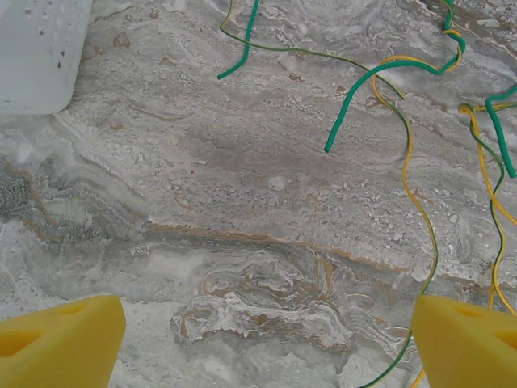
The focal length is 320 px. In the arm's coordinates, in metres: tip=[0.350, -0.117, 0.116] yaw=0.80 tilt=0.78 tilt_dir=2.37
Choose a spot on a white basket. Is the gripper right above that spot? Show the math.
White basket: at (42, 31)
Going straight down, the gripper lands at: (267, 308)
Offset right in the picture: about -0.121 m
Offset up in the picture: about 0.142 m
Picture right, in the arm's axes = (cos(yaw), sin(yaw)) = (cos(0.80), sin(0.80)) = (0.697, 0.717)
Picture up, in the arm's axes = (-sin(yaw), cos(yaw)) = (-0.717, 0.697)
Move = offset right * picture right + offset up * picture up = -0.121 * (0.697, 0.717) + 0.142 * (-0.717, 0.697) = (-0.186, 0.012) m
Goal = tip + move = (0.350, -0.117) + (-0.186, 0.012) = (0.164, -0.105) m
Length of the move = sqrt((-0.186)^2 + 0.012^2) = 0.186 m
Lined up (within 0.02 m)? 0.186 >= 0.02, so no
